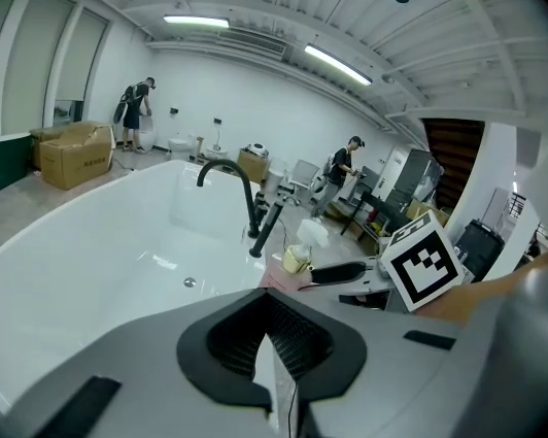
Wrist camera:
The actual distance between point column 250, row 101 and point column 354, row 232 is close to 362 centimetres.
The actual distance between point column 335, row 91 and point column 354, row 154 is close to 163 centimetres.
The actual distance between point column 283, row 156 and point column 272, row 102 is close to 127 centimetres.
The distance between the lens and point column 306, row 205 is 350 centimetres.
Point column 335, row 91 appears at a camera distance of 258 centimetres.
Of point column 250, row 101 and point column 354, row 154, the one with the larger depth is point column 354, row 154.
